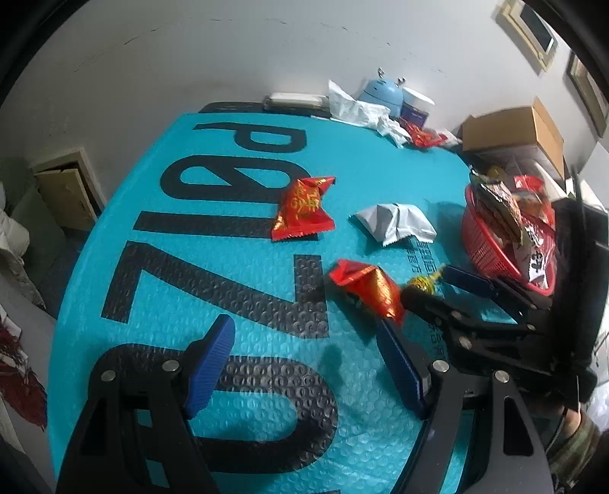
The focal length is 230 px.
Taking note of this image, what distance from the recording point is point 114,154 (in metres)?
0.451

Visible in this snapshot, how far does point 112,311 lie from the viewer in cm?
12.9

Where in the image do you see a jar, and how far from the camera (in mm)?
[417,108], 369 mm

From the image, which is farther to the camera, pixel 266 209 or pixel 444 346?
pixel 266 209

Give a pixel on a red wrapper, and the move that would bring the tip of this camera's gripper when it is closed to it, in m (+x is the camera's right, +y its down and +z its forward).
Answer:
[424,137], offset (0.233, -0.265, 0.231)

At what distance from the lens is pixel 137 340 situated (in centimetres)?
12.5

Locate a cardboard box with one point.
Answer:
(514,129)

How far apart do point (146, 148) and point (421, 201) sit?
636 millimetres

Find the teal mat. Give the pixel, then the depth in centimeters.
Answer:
(244, 274), 17.4 centimeters

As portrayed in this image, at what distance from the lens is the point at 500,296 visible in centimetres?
14.7

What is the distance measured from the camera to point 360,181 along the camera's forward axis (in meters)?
0.272

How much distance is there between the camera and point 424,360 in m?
0.075

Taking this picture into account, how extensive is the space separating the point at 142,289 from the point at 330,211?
186 millimetres

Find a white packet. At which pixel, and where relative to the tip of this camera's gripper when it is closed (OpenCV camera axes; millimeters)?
[396, 224], offset (84, -64, 67)

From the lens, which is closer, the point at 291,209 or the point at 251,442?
the point at 251,442

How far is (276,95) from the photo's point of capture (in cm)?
37.5

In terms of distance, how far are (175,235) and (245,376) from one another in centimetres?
13.0

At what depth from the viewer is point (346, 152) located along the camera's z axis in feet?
1.014

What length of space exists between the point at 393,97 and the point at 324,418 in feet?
1.624

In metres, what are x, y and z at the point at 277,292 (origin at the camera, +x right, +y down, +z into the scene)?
(-0.019, 0.026, 0.171)

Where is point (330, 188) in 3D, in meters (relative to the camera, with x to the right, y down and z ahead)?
(0.031, -0.077, 0.252)

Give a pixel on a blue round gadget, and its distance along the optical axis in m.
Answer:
(383, 91), 0.343 m

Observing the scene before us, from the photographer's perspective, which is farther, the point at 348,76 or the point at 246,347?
the point at 348,76
